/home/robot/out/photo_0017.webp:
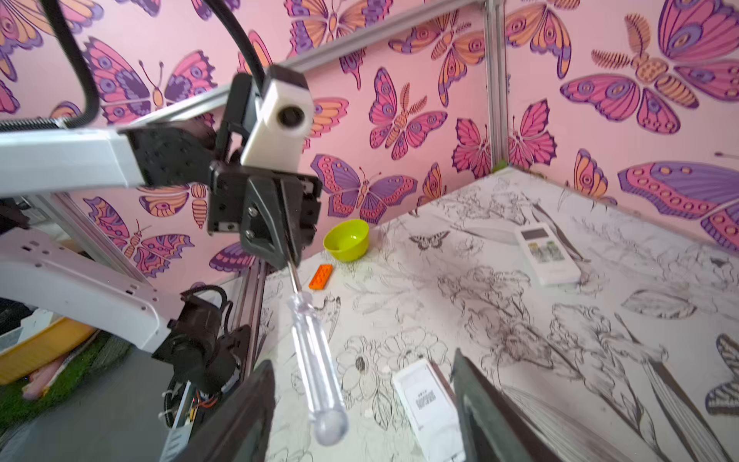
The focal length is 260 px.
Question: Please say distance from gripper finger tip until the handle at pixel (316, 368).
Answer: Approximately 4 centimeters.

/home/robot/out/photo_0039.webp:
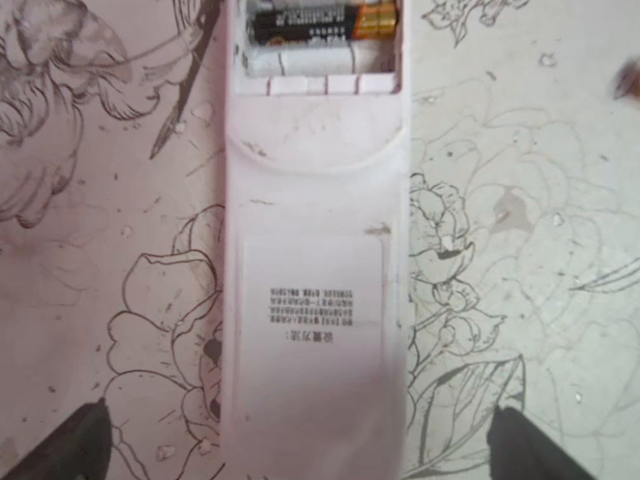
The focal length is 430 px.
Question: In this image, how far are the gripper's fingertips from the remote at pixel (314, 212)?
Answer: Looks like 6 centimeters.

